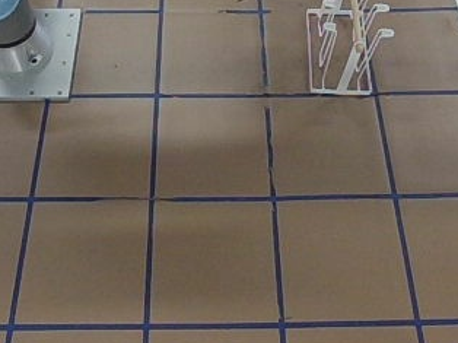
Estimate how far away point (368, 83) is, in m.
1.189
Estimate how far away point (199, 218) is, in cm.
104.3
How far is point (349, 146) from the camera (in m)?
1.117
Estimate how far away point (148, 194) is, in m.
1.066
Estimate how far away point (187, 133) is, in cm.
113.7
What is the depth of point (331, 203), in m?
1.055
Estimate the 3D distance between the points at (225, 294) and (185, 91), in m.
0.442
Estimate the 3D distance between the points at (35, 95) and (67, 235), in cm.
33.2
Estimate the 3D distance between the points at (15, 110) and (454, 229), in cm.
92.7
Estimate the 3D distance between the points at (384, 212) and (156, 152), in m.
0.467
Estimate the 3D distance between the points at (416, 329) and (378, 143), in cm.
36.3
